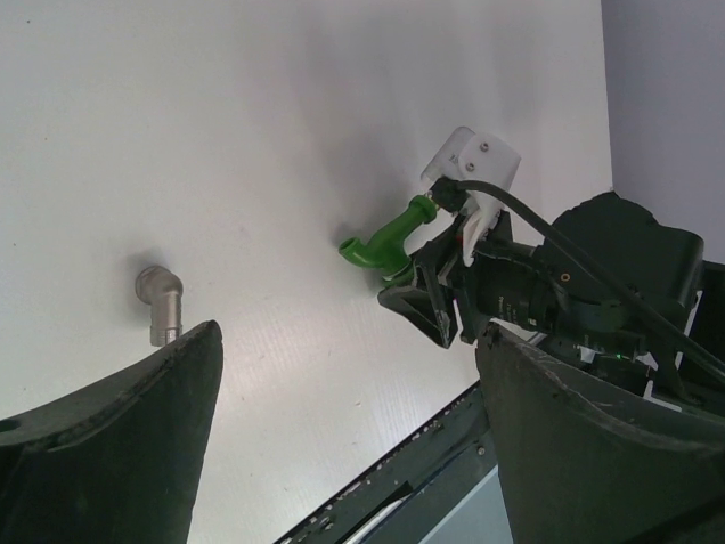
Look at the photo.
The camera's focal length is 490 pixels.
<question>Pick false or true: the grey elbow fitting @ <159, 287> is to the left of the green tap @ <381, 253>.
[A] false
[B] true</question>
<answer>B</answer>
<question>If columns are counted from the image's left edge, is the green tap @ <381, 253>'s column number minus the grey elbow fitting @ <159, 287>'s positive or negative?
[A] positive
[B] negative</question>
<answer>A</answer>
